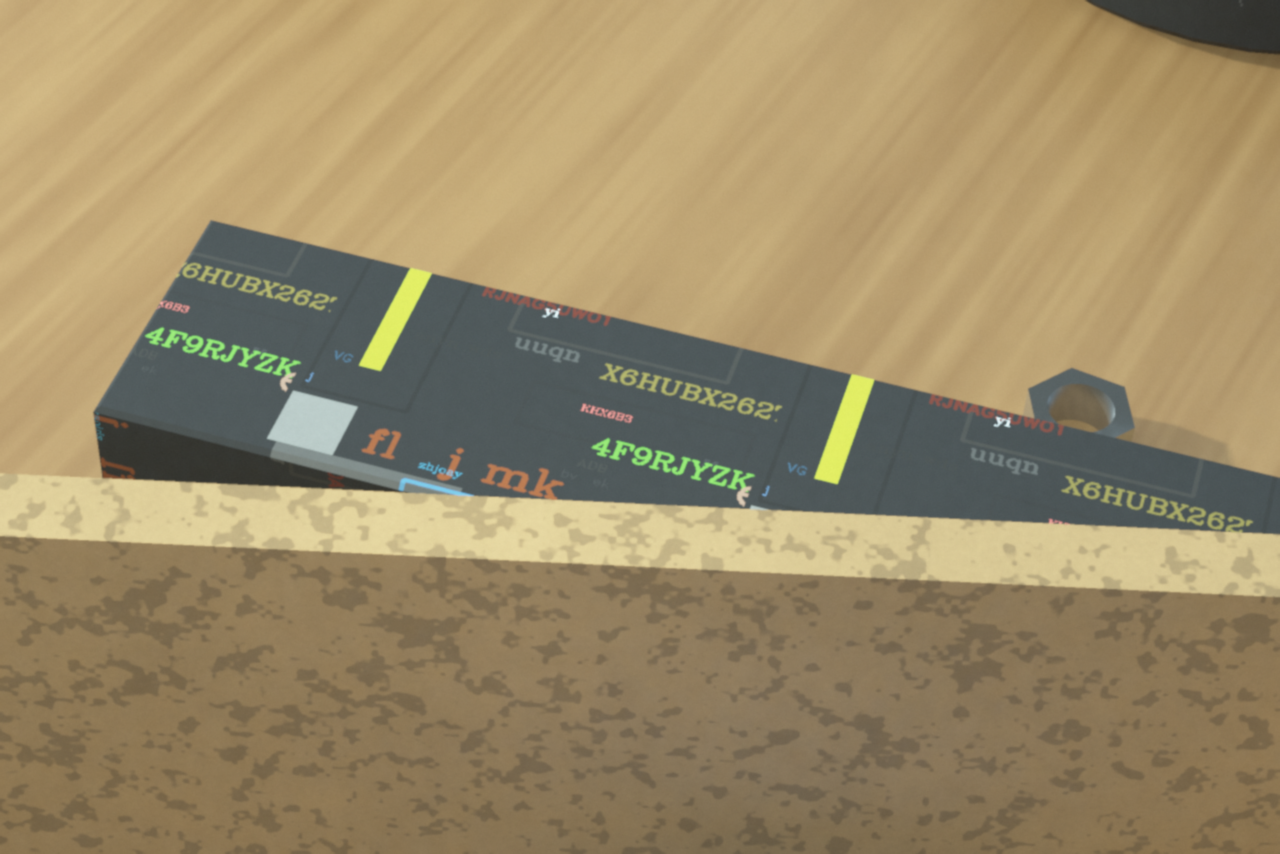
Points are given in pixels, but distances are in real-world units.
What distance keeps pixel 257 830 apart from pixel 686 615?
0.075 meters

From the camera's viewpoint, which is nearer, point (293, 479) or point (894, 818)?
point (894, 818)

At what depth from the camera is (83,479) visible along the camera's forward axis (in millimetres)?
362

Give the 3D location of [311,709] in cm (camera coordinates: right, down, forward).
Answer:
(-4.3, 3.7, 37.8)

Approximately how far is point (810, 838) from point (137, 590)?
0.099 meters

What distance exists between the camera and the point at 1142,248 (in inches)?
20.12

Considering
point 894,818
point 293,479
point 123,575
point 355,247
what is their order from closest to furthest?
point 123,575, point 894,818, point 293,479, point 355,247

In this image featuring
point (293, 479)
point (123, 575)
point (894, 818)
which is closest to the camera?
point (123, 575)

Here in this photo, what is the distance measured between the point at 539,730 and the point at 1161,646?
81mm

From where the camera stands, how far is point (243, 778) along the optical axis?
1.278ft

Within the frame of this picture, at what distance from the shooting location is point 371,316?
0.438 metres

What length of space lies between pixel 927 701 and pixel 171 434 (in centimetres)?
12.0

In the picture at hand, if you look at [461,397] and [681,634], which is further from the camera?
[461,397]

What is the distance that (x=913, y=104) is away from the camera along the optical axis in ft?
1.758

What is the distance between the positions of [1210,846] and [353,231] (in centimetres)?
19.2

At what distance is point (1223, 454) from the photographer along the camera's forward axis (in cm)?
47.7

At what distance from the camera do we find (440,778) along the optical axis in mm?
388

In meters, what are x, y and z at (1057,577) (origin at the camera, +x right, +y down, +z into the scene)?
(0.051, 0.018, 0.357)

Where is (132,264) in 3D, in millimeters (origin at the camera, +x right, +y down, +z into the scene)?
(-87, -28, 498)

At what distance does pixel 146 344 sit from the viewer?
43.2 centimetres

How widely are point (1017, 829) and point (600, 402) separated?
0.289ft

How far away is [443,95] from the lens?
532 millimetres

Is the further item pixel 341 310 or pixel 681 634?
pixel 341 310
